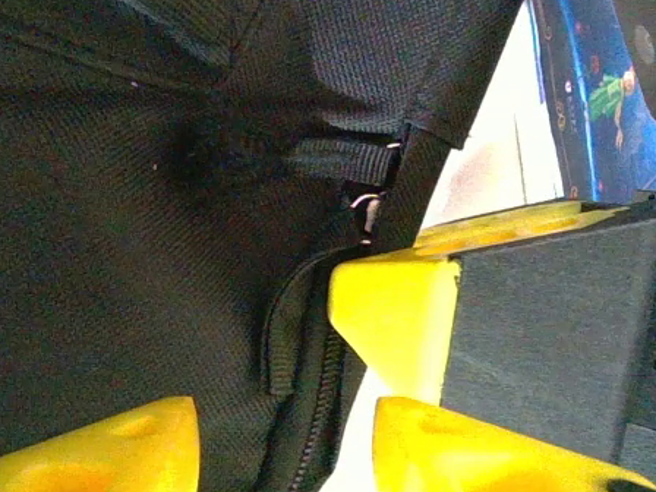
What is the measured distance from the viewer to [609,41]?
29.0cm

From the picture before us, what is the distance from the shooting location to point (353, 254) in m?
0.14

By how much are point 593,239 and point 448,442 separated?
4.8 centimetres

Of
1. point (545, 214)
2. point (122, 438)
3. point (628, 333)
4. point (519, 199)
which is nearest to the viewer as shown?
point (122, 438)

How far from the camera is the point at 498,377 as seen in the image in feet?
0.36

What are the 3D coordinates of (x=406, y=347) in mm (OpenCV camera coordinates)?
(15, 20, 117)

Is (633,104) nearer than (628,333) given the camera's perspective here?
No

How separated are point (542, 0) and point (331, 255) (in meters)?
0.18

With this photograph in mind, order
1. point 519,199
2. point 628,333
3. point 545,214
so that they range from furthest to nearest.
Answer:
point 519,199
point 545,214
point 628,333

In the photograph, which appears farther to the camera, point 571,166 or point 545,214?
point 571,166

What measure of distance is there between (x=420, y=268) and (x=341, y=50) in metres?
0.05

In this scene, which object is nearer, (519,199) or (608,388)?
(608,388)

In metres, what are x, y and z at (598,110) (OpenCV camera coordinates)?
(0.133, -0.068, 0.293)

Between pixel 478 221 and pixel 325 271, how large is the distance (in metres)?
0.05

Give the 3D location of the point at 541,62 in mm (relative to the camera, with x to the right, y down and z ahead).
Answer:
(92, -80, 254)

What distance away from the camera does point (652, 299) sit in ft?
0.34

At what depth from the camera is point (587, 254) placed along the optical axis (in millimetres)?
104

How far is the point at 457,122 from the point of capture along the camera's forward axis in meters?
0.13

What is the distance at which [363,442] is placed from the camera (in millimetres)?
216

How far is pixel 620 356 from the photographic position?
10.5 cm

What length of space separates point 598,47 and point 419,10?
0.20 meters

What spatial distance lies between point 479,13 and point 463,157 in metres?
0.11

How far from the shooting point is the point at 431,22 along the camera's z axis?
0.12 meters
